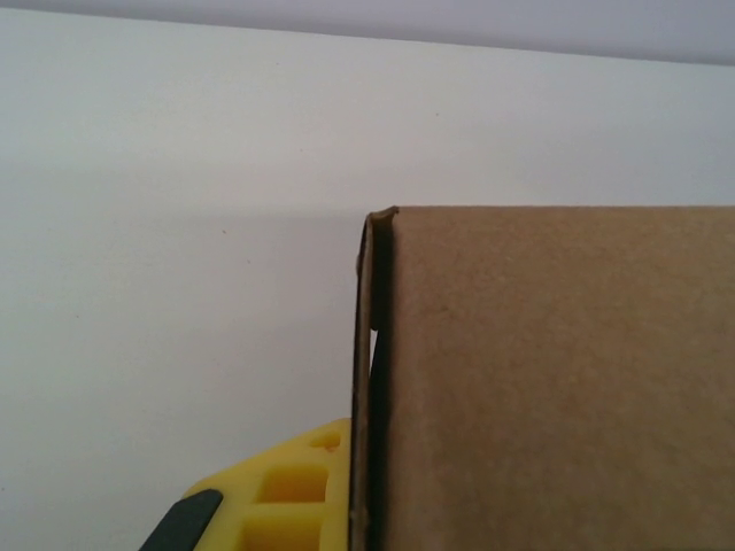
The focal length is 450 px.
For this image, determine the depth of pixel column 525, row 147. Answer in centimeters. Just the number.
33.9

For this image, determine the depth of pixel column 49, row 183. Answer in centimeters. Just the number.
25.0

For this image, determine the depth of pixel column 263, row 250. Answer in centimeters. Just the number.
24.8

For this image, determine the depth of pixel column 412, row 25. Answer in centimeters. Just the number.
39.6

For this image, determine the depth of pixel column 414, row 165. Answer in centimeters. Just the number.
30.6

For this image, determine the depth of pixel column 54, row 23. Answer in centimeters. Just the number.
33.2

